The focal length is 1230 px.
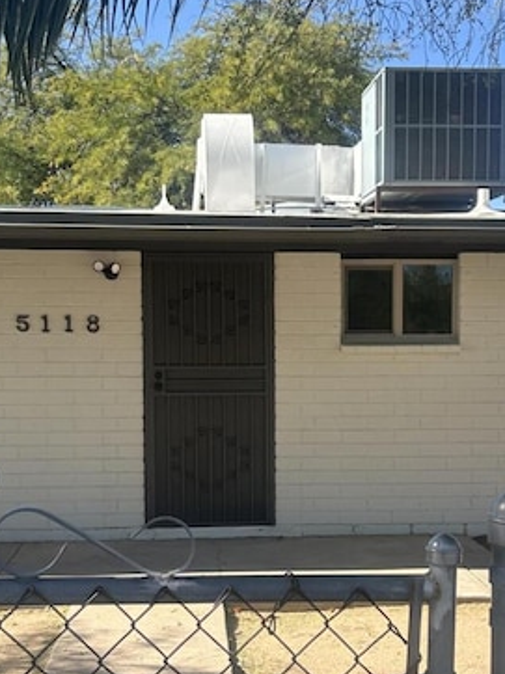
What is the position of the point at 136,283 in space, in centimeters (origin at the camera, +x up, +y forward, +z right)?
(46, 1094, -101)

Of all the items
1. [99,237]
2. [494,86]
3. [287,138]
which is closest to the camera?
[99,237]

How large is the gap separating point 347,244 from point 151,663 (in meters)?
5.04

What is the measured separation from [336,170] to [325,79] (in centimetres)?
112

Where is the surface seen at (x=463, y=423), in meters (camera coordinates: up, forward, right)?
(-0.80, 11.19, 1.93)

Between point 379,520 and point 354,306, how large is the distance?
1.98 m

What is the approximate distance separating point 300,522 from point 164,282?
2.48m

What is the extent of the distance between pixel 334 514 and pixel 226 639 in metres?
3.82

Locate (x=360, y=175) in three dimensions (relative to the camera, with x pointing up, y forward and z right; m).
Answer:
(1.69, 13.05, 1.14)

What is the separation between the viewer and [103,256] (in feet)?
35.9

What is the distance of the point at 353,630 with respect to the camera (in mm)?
7918

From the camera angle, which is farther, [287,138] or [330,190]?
[287,138]

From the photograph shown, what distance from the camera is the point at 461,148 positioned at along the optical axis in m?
11.7

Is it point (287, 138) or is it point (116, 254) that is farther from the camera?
point (287, 138)

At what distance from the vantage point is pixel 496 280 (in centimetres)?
1125

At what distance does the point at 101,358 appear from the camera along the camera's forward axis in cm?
1089

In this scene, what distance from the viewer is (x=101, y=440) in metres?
10.9

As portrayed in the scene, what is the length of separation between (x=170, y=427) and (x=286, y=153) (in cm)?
411

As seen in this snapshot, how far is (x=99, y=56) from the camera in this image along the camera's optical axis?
11.2ft

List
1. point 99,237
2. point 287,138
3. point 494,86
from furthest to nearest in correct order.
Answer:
1. point 287,138
2. point 494,86
3. point 99,237

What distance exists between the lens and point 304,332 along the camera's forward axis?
11059 mm

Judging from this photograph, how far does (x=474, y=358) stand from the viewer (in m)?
11.2

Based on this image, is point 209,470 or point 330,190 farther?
point 330,190
